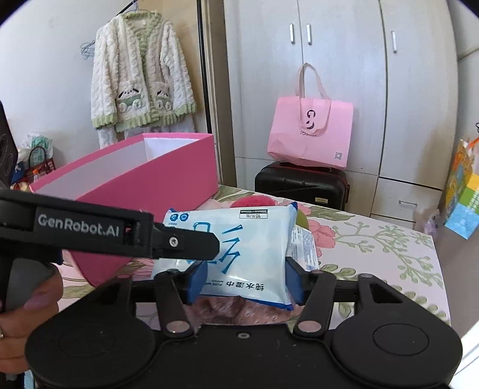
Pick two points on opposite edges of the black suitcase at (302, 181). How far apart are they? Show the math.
True span ≈ 35.9 cm
Endpoints: (258, 172), (349, 192)
Apparent span = √((349 - 258)² + (192 - 172)²) = 93 px
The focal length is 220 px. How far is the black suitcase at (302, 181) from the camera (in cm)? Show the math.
Distance from the camera = focal length × true span / apparent span = 220 × 35.9 / 93 = 84.9 cm
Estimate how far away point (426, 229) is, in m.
0.721
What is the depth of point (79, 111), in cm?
110.7
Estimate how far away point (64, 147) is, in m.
1.097
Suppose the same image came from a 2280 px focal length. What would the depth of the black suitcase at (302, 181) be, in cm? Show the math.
Distance from the camera = focal length × true span / apparent span = 2280 × 35.9 / 93 = 880.1 cm
